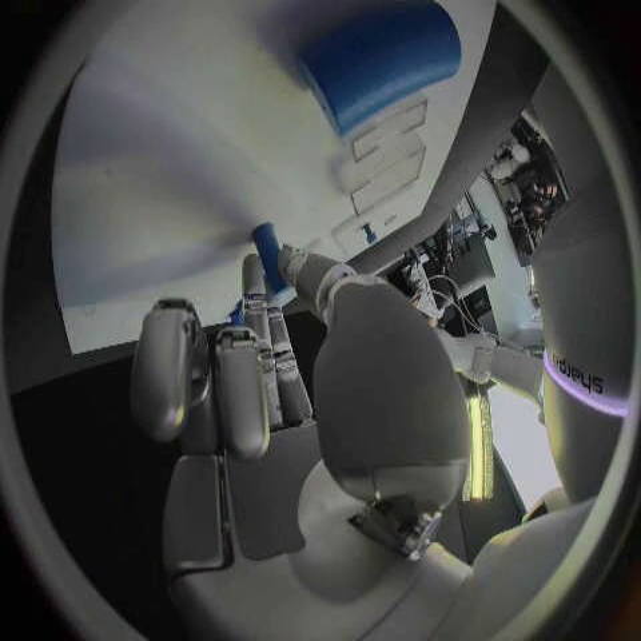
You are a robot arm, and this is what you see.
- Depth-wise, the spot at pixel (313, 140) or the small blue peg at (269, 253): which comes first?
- the spot at pixel (313, 140)
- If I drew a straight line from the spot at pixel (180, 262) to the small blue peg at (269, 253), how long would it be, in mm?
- approximately 65 mm
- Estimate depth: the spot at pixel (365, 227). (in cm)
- approximately 21.6 cm
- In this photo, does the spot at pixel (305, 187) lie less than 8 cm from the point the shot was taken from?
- nope
